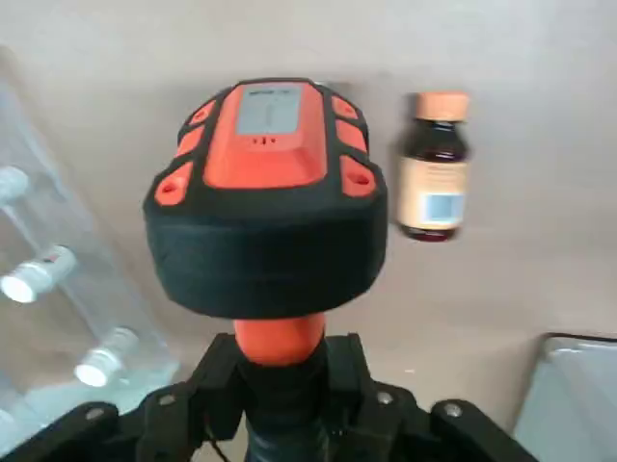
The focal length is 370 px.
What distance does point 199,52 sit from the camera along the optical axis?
0.27 m

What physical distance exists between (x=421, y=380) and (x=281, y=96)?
1.125ft

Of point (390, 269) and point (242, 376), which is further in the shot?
point (390, 269)

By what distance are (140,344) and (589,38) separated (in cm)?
47.4

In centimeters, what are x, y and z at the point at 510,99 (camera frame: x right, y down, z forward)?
(13.5, -9.2, 25.1)

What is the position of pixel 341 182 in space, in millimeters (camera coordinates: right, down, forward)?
(7, -12, 83)

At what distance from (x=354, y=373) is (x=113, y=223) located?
31.2cm

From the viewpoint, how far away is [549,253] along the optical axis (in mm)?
295

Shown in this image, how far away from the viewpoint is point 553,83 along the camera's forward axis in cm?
24.3

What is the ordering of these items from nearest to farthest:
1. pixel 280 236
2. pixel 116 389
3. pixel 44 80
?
pixel 280 236 → pixel 44 80 → pixel 116 389

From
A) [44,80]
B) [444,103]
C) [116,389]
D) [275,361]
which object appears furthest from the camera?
[116,389]

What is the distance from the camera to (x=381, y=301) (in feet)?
1.12

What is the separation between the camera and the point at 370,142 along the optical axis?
28.0cm

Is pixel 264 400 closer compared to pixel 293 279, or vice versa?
pixel 293 279

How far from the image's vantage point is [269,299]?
0.08 meters

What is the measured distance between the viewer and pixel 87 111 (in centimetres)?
30.3

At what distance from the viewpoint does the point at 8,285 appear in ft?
1.06

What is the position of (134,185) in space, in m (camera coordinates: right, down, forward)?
(-0.156, -0.044, 0.327)

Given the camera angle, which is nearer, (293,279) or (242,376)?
(293,279)

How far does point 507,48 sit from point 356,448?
0.845 feet

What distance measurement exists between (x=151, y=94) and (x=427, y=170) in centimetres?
21.6

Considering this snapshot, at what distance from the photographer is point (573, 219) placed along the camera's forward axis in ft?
0.92

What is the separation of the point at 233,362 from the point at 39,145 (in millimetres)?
320
